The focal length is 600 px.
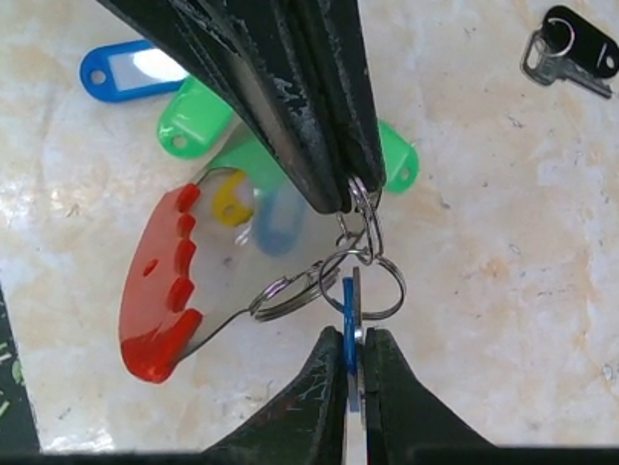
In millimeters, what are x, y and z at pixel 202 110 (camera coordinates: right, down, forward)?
(-41, -48, 244)

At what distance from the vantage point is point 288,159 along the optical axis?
10.9cm

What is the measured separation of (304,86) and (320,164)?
16mm

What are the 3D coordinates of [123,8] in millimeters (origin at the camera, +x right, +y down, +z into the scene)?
(-34, -41, 115)

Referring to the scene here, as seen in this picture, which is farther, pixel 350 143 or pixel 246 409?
pixel 246 409

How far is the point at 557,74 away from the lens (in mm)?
282

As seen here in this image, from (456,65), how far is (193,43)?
18.8cm

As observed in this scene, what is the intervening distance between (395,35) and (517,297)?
13.6 cm

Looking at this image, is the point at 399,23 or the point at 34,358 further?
the point at 399,23

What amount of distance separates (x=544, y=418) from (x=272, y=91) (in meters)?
0.258

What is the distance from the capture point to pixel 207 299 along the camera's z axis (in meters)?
0.169

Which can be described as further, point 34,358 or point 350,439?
point 34,358

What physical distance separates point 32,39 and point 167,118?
0.189 ft

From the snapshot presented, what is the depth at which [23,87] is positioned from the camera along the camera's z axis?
243 millimetres

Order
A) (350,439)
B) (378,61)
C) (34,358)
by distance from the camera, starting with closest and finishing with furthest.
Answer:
(350,439) → (34,358) → (378,61)

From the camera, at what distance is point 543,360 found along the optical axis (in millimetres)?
286

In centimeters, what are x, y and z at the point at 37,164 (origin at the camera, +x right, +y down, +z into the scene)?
(-10.4, -2.6, 24.5)

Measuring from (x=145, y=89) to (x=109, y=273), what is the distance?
2.92 inches

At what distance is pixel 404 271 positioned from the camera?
0.272 m

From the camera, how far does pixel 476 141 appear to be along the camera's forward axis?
0.908ft

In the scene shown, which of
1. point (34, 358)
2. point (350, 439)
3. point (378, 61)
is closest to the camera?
point (350, 439)

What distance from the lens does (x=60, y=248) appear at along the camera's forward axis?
246 millimetres

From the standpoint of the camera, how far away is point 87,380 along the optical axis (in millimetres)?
249
